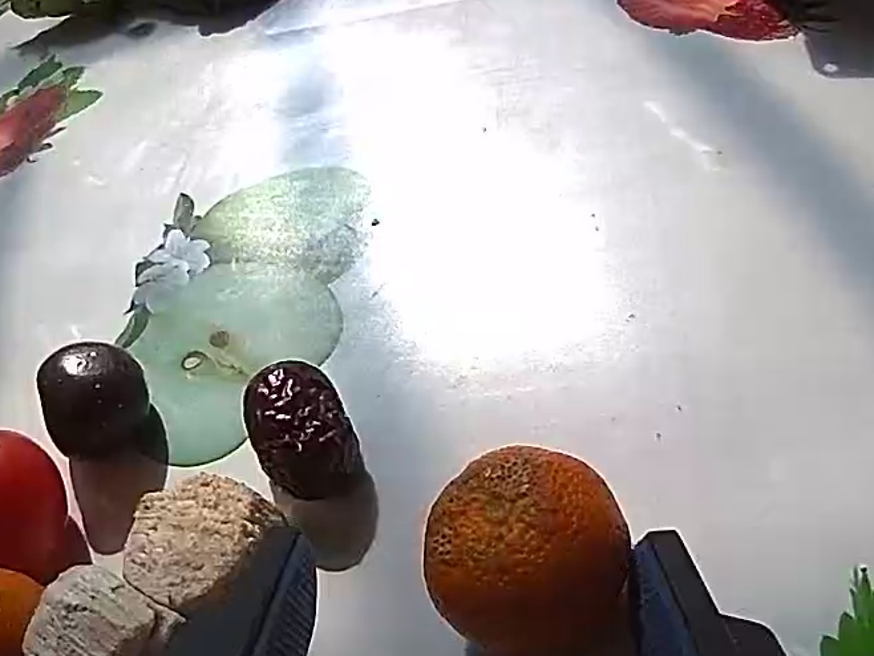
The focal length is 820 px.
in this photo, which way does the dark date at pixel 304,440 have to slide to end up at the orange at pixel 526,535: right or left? Right
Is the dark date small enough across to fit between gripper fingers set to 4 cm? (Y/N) Y
